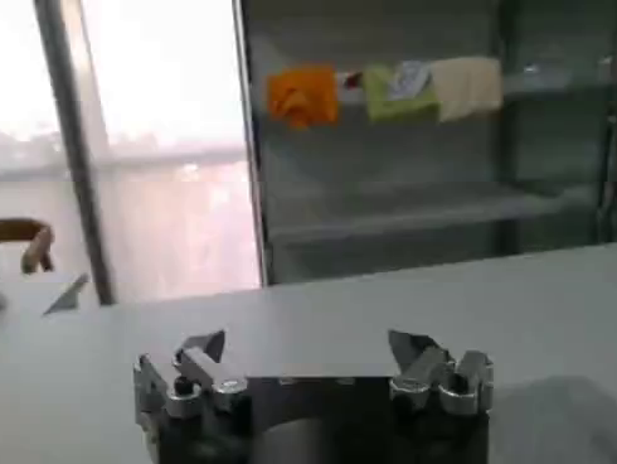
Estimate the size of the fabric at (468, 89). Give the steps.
True span ≈ 15.0 cm
Endpoints: (463, 58), (473, 114)
Span in the image = √((473 - 463)² + (114 - 58)²) = 57 px
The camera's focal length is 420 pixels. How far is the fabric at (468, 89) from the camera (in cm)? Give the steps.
Distance from the camera = focal length · true span / span in the image = 420 · 15.0 / 57 = 110.5 cm
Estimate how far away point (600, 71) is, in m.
1.09
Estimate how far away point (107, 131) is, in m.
1.63
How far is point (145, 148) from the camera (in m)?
1.66
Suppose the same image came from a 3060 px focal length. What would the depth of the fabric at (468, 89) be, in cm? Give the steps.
Distance from the camera = focal length · true span / span in the image = 3060 · 15.0 / 57 = 805.3 cm
